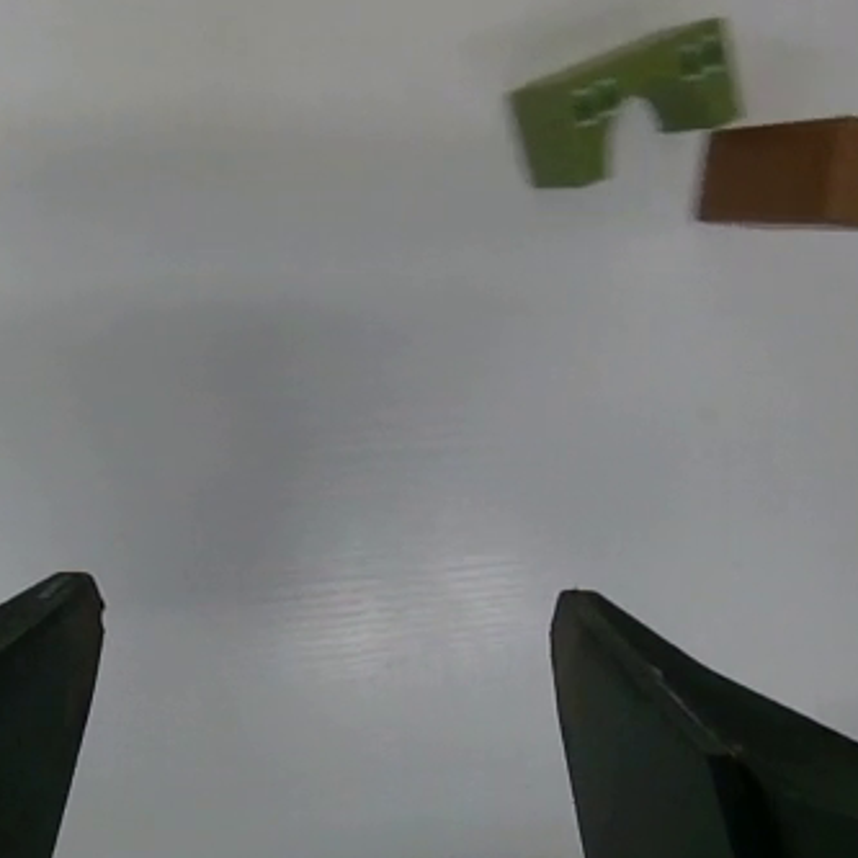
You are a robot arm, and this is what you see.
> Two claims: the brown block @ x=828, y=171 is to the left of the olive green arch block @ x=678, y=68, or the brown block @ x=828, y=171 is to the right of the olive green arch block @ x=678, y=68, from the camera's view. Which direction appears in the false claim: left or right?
left
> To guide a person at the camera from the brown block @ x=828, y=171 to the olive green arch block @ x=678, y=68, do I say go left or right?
left
